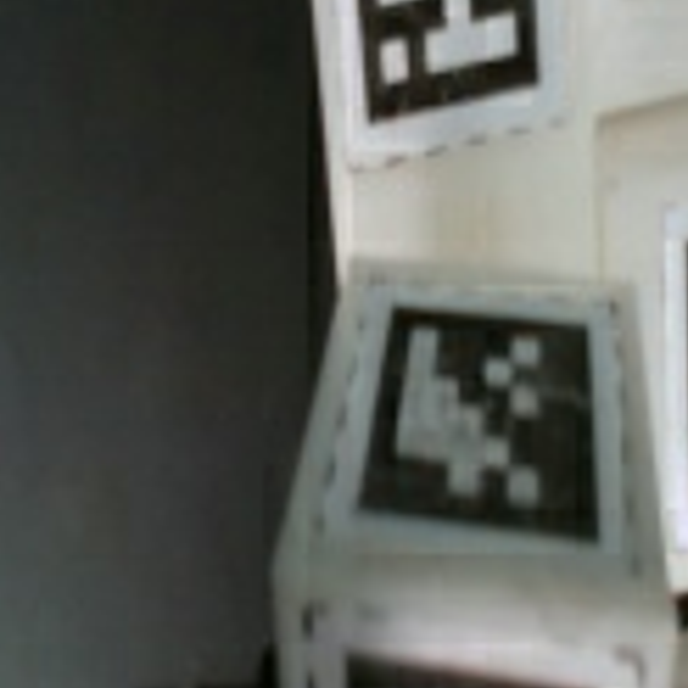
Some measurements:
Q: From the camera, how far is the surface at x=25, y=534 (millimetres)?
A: 231 mm.
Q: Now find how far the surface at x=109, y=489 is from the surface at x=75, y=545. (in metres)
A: 0.013 m.
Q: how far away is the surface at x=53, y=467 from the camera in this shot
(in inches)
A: 8.9 in.
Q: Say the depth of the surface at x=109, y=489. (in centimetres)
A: 22.7 cm.
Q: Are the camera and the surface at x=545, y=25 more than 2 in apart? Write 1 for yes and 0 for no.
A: 1
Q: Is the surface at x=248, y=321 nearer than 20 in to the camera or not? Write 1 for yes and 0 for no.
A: 1
